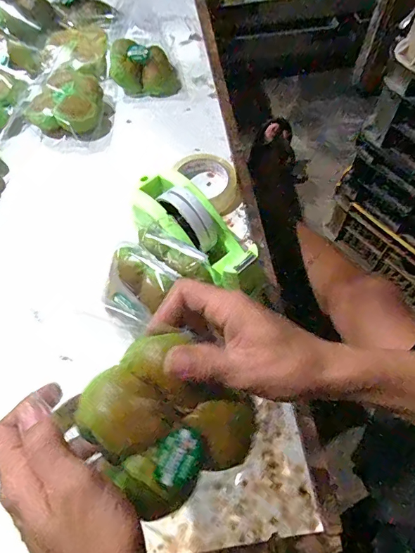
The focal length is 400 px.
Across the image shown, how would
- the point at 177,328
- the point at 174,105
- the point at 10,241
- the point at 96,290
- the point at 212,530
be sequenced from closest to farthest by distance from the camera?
the point at 177,328, the point at 212,530, the point at 96,290, the point at 10,241, the point at 174,105

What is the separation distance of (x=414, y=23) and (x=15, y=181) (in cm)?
60.8

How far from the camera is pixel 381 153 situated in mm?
669

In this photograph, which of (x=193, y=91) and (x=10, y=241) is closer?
(x=10, y=241)

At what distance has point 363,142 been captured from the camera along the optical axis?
2.255 ft

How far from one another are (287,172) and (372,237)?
0.843 ft

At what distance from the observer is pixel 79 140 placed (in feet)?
2.104

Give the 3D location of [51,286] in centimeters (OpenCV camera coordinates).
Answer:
(-19.9, 1.3, 51.6)

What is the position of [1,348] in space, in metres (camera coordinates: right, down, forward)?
(-0.246, 0.086, 0.482)

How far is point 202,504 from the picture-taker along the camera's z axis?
0.405 meters

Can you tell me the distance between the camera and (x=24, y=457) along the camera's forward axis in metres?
0.218

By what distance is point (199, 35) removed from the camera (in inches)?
31.86

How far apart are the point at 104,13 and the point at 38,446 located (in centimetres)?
82.1

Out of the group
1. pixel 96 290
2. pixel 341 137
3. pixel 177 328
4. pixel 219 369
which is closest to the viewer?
pixel 219 369

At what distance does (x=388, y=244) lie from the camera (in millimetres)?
772

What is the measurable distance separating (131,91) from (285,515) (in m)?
0.667

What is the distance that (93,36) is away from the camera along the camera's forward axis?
738mm

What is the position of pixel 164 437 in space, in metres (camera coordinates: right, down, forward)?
(-0.027, 0.102, 0.256)

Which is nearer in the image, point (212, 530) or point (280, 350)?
point (280, 350)

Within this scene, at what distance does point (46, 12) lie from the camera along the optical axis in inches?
30.44

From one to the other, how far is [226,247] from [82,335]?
200 mm

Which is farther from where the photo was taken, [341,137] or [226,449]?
[341,137]

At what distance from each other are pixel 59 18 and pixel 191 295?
2.494 feet
